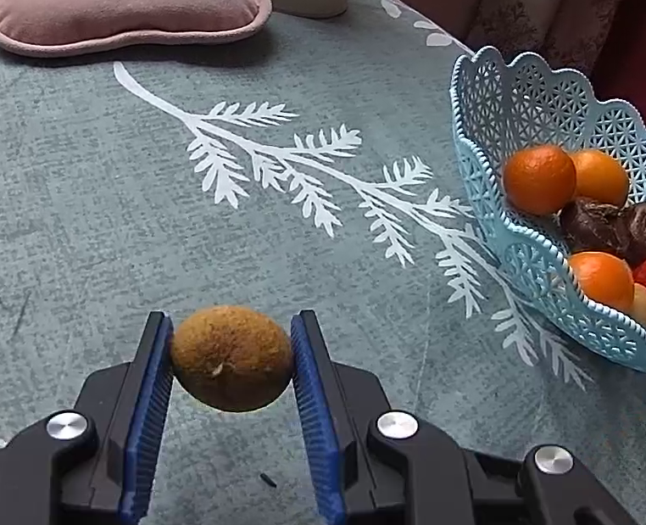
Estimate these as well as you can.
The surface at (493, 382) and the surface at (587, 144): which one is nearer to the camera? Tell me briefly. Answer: It's the surface at (493, 382).
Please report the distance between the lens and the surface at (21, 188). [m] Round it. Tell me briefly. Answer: It's roughly 0.18 meters from the lens.
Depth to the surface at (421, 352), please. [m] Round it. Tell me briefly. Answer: Its depth is about 0.19 meters.
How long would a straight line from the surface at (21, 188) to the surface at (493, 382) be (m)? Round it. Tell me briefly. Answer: roughly 0.20 meters
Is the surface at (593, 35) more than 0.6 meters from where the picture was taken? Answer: Yep
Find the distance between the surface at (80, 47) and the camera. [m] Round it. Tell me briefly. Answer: Roughly 0.23 meters.
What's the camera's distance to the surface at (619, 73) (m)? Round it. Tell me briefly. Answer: The camera is 0.91 meters from the surface at (619, 73).
